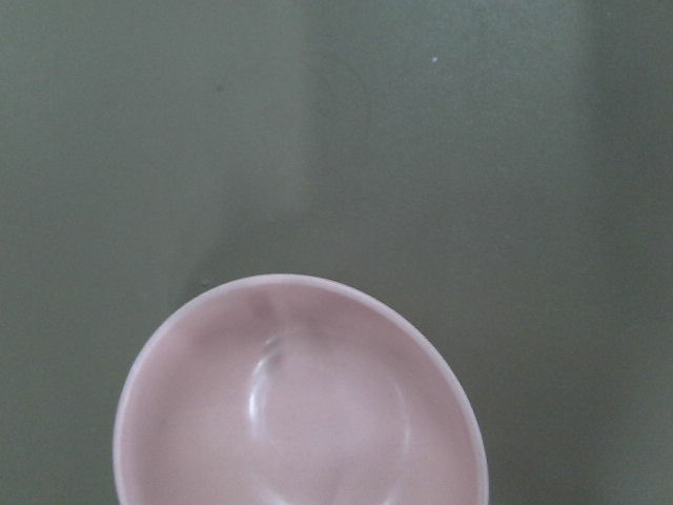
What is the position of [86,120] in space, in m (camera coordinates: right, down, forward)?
(-0.130, -0.068, 0.252)

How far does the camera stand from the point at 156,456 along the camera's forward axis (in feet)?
0.637

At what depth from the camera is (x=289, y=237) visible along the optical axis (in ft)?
0.745

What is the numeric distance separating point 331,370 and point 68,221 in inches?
6.24

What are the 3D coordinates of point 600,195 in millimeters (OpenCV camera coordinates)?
(107, -23, 197)

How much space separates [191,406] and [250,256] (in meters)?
0.071

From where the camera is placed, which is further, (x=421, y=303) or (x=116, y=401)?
(x=116, y=401)

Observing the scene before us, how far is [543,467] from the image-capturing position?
0.202m

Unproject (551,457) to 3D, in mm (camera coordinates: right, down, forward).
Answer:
(89, 86, 202)

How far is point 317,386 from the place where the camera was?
22.0 cm

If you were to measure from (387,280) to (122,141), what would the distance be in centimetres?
15.1

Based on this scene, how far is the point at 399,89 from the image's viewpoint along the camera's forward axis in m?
0.215

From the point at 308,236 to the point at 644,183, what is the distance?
0.141 metres

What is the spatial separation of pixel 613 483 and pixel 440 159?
15.1cm

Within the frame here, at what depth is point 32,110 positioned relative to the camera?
0.259m

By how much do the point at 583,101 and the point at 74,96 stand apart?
9.64 inches

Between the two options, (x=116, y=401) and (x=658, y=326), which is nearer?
(x=658, y=326)

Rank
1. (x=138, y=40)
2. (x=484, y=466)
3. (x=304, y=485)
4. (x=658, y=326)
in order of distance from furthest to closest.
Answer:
1. (x=138, y=40)
2. (x=304, y=485)
3. (x=658, y=326)
4. (x=484, y=466)

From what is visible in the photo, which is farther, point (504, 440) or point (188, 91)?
point (188, 91)

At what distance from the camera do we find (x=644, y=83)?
0.193 metres

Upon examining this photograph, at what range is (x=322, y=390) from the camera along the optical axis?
0.722ft

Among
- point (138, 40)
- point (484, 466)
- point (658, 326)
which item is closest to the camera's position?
point (484, 466)

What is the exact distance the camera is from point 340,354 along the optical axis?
8.55 inches
